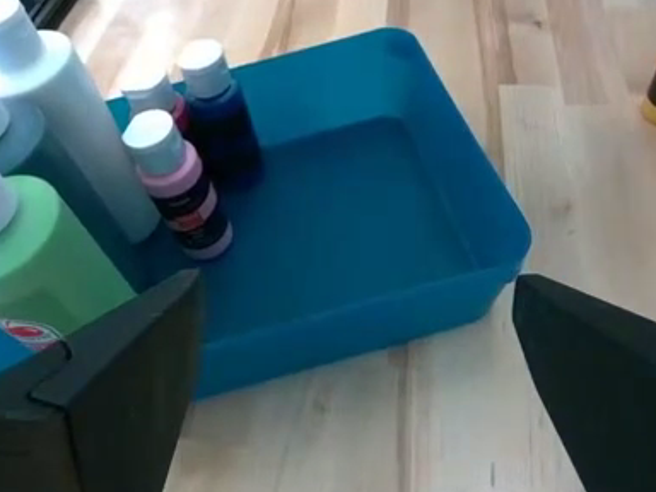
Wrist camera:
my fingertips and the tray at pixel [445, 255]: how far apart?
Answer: About 22.4 centimeters straight-line.
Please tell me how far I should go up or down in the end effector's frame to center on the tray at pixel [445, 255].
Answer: The gripper should go 8.6 centimeters down.
